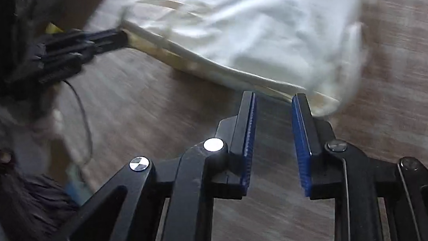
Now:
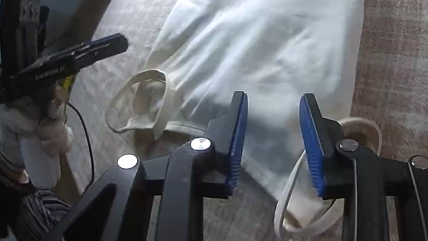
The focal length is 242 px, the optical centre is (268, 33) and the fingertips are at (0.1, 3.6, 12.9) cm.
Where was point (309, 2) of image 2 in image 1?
[321, 1]
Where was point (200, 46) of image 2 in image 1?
[226, 23]
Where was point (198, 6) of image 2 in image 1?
out of view
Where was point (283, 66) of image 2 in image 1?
[293, 49]
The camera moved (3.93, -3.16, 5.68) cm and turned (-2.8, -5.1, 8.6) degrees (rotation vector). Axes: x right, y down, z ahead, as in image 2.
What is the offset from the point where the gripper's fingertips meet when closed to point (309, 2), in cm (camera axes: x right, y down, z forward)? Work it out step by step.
Same point in image 1: (321, 1)
Lens distortion: small
With the camera's turn undone = (321, 1) rotated by (2.8, 5.1, -8.6) degrees = (338, -21)
Disparity in x = 338 - 309 = 29 px
Pixels from centre = 338 - 268 = 70 px
Depth = (focal length * move right - pixels from centre * move ahead) / disparity = (242 * 3.93 - 70 * 5.68) / 29 = (951.06 - 397.6) / 29 = 553.46 / 29 = 19.1 cm
Right of the camera = (x - centre x) * depth / focal length = (309 - 268) * 19.1 / 242 = 3.2 cm
Down from the camera = (y - centre y) * depth / focal length = (2 - 33) * 19.1 / 242 = -2.4 cm
Offset = (right, down, depth) - fingertips = (3.2, -2.4, 19.1) - (0.1, 3.6, 12.9) = (3.1, -6.0, 6.2) cm
Between the fingers? no
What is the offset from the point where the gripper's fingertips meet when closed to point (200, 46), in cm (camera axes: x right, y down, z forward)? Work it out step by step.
Same point in image 1: (226, 23)
Lens distortion: small
With the camera's turn undone = (226, 23) rotated by (2.8, 5.1, -8.6) degrees = (246, 16)
Disparity in x = 246 - 200 = 46 px
Pixels from centre = 246 - 268 = -22 px
Depth = (focal length * move right - pixels from centre * move ahead) / disparity = (242 * 3.93 - (-22) * 5.68) / 46 = (951.06 - (-124.96)) / 46 = 1076.02 / 46 = 23.4 cm
Right of the camera: about -6.8 cm
Down from the camera: about 1.3 cm
Offset = (right, down, depth) - fingertips = (-6.8, 1.3, 23.4) - (0.1, 3.6, 12.9) = (-6.9, -2.3, 10.5) cm
Between the fingers? no
